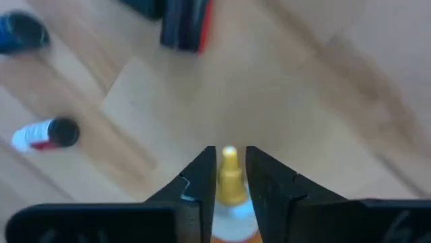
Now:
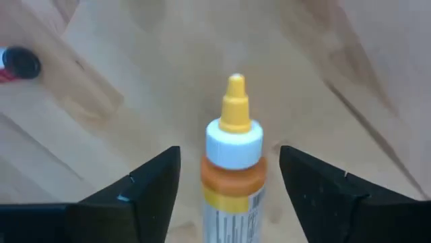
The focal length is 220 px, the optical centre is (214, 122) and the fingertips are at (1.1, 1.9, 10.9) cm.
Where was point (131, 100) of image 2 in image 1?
[164, 165]
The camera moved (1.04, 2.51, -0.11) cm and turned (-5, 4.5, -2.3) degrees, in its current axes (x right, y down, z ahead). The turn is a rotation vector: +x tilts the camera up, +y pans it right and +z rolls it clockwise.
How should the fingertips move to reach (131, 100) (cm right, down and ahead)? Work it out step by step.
Same point in image 1: (164, 165)
Lens distortion: small
With the camera's turn undone = (164, 165) rotated by (5, -4.5, 2.3) degrees = (145, 144)
Disparity in y = 144 - 100 = 44 px
Pixels from centre = 144 - 122 = 22 px
Depth = (focal length * move down - pixels from centre * move ahead) / disparity = (220 * 2.51 - 22 * (-0.11)) / 44 = (552.2 - (-2.42)) / 44 = 554.62 / 44 = 12.6 cm
Right of the camera = (x - centre x) * depth / focal length = (131 - 214) * 12.6 / 220 = -4.8 cm
Down from the camera = (y - centre y) * depth / focal length = (100 - 122) * 12.6 / 220 = -1.3 cm
Offset = (right, down, depth) - fingertips = (-4.8, -1.3, 12.6) - (1.1, 1.9, 10.9) = (-5.9, -3.2, 1.7) cm
Is that point where the fingertips would close? no
